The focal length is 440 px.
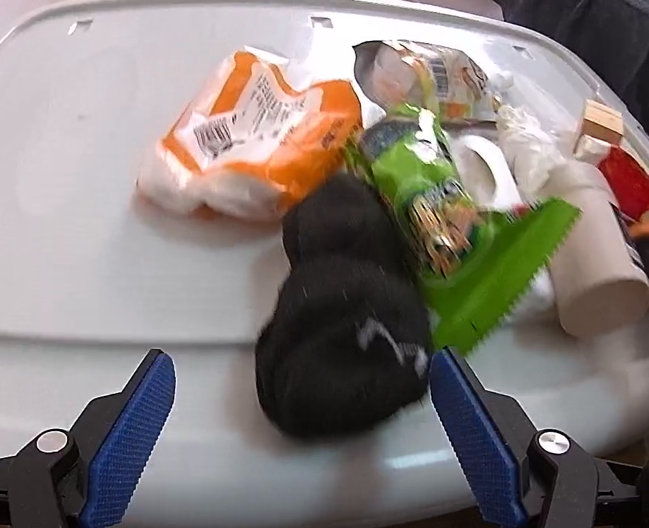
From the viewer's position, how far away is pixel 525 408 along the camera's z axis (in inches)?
6.13

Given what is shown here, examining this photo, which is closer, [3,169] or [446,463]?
[446,463]

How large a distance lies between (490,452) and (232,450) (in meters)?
0.09

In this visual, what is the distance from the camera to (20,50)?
281mm

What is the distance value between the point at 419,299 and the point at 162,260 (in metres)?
0.11

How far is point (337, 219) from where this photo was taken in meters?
0.15

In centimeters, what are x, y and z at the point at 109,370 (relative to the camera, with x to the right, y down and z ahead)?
(-8.0, 4.1, 14.6)

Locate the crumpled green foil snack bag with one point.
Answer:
(436,205)

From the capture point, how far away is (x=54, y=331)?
0.15m

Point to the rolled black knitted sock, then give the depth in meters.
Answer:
[337,326], 0.120 meters

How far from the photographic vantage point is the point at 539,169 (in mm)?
231

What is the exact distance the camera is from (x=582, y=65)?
1.337ft

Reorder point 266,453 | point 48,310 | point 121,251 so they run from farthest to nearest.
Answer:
point 121,251
point 48,310
point 266,453

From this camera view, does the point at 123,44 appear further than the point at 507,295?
Yes

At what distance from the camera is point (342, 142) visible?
20.7 centimetres

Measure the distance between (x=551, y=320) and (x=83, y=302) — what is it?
8.40 inches

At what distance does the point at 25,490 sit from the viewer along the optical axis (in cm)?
5.4

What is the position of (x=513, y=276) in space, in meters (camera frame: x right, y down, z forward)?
(0.064, 0.004, 0.137)

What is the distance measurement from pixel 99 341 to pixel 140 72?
0.695 ft
